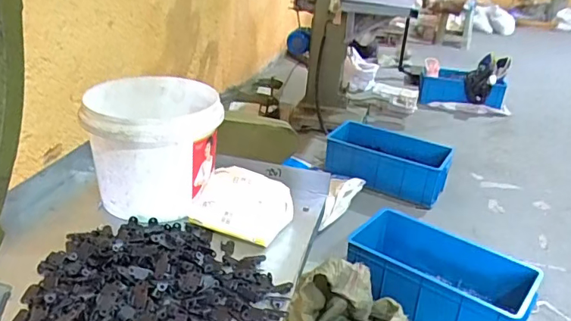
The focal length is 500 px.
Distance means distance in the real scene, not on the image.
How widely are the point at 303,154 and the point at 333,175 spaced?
36.3 cm

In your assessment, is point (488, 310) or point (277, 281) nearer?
point (277, 281)

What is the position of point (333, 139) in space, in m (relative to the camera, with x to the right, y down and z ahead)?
(0.248, -0.107, 2.580)

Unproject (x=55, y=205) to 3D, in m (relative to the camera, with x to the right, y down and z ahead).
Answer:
(-0.325, 0.064, 0.706)

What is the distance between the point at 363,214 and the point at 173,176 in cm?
173.5

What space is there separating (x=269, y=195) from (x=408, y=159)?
1.999 m

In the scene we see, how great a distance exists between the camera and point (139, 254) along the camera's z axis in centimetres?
59.1

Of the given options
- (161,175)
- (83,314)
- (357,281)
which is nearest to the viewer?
(83,314)

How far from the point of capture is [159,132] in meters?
0.616

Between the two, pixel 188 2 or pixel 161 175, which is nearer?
pixel 161 175

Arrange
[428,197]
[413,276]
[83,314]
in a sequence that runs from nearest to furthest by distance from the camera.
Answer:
[83,314], [413,276], [428,197]

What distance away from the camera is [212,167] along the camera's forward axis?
2.345ft

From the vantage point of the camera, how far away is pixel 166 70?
255.0cm

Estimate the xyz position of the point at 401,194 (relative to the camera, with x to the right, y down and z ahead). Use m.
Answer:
(0.576, 0.171, 2.477)

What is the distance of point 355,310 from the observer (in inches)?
60.20

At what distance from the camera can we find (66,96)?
6.110 feet

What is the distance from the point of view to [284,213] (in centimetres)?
68.9

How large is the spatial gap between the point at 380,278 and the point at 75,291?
1.255 m

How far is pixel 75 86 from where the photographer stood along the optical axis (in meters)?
1.902

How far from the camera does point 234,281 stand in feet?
1.892

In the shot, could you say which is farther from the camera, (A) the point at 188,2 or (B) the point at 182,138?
(A) the point at 188,2

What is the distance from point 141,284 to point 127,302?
0.028 m

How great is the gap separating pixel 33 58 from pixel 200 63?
1188mm
